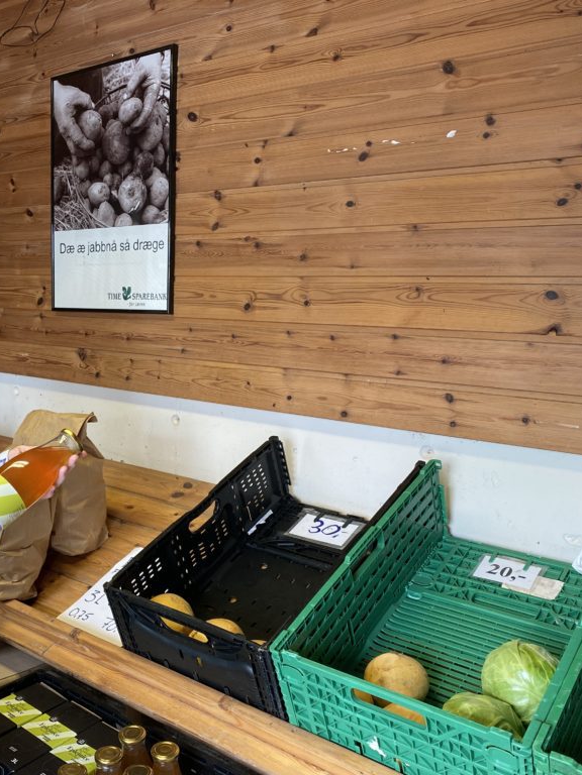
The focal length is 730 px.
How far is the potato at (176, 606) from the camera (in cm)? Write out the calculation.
Opposite edges: (151, 600), (194, 615)
Actual size ≈ 9.2 cm
Size in pixels = √((194 − 151)² + (615 − 600)²) = 46 px
Depth = focal length × actual size / size in pixels = 730 × 9.2 / 46 = 146.0 cm
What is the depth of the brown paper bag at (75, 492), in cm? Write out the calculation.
Opposite edges: (50, 410), (77, 556)
Actual size ≈ 38.4 cm
Size in pixels = √((77 − 50)² + (556 − 410)²) = 148 px
Depth = focal length × actual size / size in pixels = 730 × 38.4 / 148 = 189.4 cm
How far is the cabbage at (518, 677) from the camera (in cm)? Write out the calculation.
Opposite edges: (532, 642), (502, 701)
Actual size ≈ 10.9 cm
Size in pixels = √((532 − 502)² + (701 − 642)²) = 66 px
Depth = focal length × actual size / size in pixels = 730 × 10.9 / 66 = 120.6 cm
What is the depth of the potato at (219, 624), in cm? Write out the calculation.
Opposite edges: (188, 636), (239, 626)
Actual size ≈ 9.9 cm
Size in pixels = √((239 − 188)² + (636 − 626)²) = 52 px
Depth = focal length × actual size / size in pixels = 730 × 9.9 / 52 = 139.0 cm
